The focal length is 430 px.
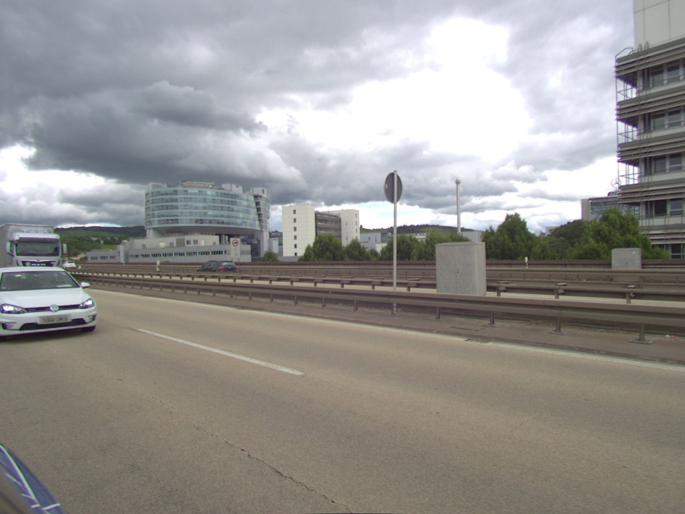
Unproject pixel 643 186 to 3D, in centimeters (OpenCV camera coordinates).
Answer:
(2980, -672, 4134)

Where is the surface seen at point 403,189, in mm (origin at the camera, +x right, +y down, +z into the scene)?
(1584, -1685, 10988)

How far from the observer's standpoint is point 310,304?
544 inches

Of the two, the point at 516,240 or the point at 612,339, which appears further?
the point at 516,240

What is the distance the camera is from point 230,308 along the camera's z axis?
48.0ft

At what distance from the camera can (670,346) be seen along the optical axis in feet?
21.5

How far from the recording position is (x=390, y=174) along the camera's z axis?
34.7 ft

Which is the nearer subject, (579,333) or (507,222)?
(579,333)

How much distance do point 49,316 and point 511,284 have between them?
10529 millimetres

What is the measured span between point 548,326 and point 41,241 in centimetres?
3065

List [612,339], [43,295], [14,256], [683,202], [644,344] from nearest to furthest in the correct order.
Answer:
1. [644,344]
2. [612,339]
3. [43,295]
4. [14,256]
5. [683,202]

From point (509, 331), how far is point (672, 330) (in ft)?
8.77

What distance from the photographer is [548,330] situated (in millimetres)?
8053

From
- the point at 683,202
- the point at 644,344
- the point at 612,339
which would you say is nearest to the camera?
the point at 644,344

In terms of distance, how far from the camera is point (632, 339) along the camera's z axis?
7.04 meters

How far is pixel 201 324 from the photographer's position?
11.0 metres

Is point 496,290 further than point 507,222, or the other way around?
point 507,222

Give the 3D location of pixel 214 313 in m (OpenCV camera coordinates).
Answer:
(-3.98, 1.71, 13.43)

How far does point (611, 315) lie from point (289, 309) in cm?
883

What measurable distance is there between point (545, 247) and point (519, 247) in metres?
2.48

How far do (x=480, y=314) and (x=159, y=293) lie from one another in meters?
17.4

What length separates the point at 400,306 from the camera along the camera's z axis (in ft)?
36.5

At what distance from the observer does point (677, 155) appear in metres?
44.0
